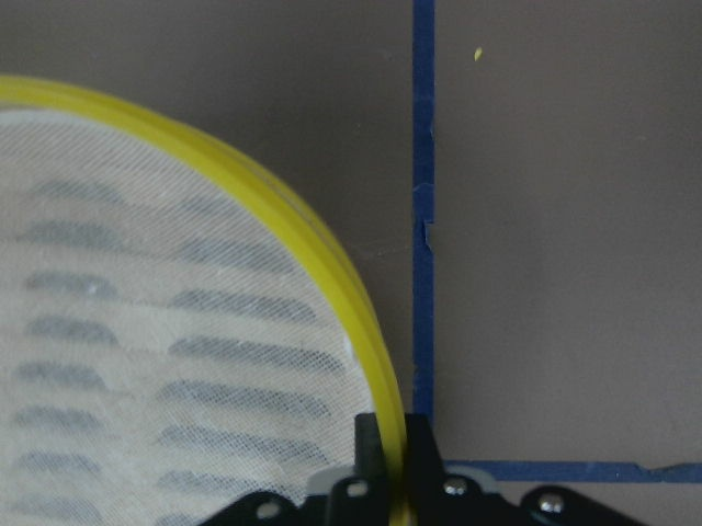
Could you check if the surface at <683, 247> is closer to the camera than 500 mm?
1. No
2. Yes
Answer: 2.
The surface at <610, 201> nearer to the lens than the surface at <350, 476>?
1. No
2. Yes
Answer: 1.
Please report the distance between the lens and the surface at <615, 144>.
1. 470 mm
2. 234 mm
Answer: 2.
